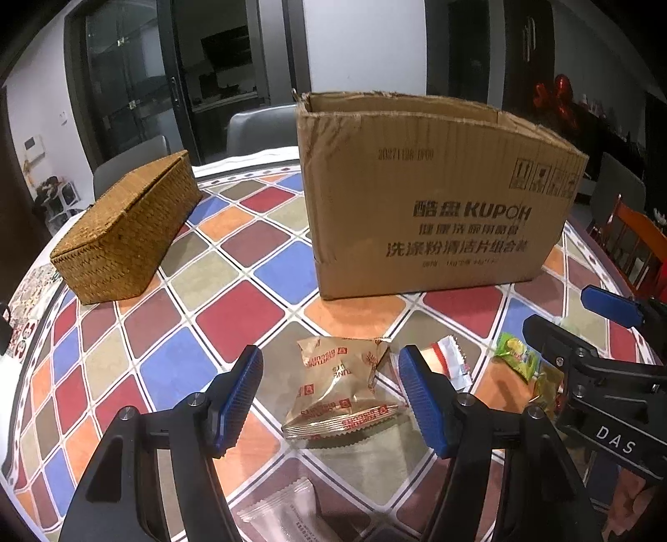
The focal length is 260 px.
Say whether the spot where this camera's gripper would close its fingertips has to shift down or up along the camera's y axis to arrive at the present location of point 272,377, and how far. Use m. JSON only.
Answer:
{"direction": "down", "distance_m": 0.034}

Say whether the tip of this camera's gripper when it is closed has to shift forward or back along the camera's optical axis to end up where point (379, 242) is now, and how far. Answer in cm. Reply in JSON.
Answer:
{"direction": "forward", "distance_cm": 4.2}

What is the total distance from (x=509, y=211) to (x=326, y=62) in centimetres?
124.9

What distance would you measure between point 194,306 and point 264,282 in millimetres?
75

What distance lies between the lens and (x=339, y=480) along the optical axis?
12.3 cm

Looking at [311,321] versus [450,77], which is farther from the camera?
[450,77]

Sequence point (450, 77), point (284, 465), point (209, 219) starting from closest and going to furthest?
point (284, 465), point (209, 219), point (450, 77)

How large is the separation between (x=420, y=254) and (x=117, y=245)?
295 mm

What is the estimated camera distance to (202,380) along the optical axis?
174 millimetres

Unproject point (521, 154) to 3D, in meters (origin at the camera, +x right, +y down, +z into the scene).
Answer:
(0.123, -0.083, 0.115)

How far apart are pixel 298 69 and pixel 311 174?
48.95 inches

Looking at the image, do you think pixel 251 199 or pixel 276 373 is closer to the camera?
pixel 276 373

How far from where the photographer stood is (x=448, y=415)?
0.225 feet

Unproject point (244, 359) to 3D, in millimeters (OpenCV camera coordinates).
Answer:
(-36, 32, 100)

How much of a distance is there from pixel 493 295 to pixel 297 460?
0.217m

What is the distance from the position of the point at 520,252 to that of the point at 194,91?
4013 mm

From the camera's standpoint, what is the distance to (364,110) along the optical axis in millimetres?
221

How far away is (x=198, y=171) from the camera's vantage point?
0.519 meters

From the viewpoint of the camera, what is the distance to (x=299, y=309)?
0.713 ft

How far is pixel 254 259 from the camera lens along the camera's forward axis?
26.8cm

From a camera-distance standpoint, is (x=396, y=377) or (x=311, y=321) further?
(x=311, y=321)

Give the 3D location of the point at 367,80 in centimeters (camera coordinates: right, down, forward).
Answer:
(18.0, -99.4, 96.0)

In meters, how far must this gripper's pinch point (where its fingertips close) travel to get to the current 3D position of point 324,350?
0.026

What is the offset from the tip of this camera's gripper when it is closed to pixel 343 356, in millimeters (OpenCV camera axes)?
(8, 8, 14)

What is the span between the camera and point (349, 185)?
13.9 cm

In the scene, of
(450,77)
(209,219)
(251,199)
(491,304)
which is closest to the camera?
(491,304)

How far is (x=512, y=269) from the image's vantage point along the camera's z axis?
0.197 metres
